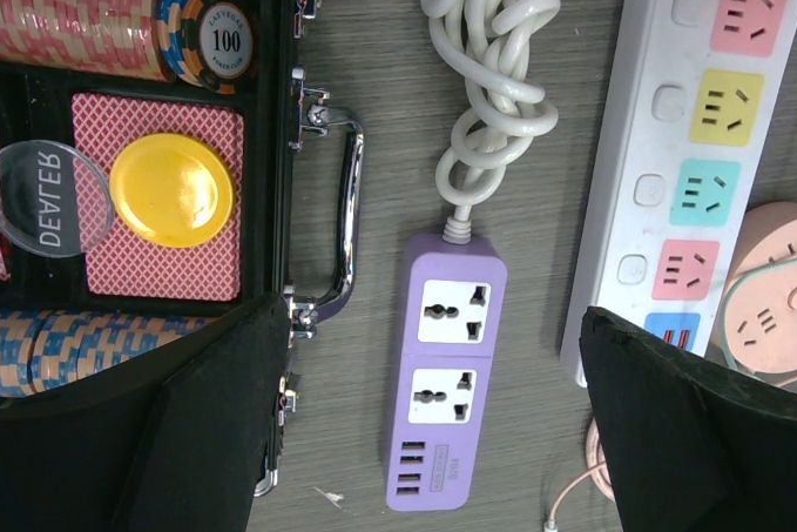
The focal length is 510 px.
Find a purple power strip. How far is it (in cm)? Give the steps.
Location: (433, 440)
Opposite edges: (398, 370), (488, 378)
Size in the image = √((488 - 398)² + (378 - 370)²) = 90 px
Physical size ≈ 4.8 cm
Depth = focal length × physical size / size in the image = 510 × 4.8 / 90 = 27.2 cm
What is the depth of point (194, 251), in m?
0.23
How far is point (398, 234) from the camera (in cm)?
26.9
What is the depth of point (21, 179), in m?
0.21
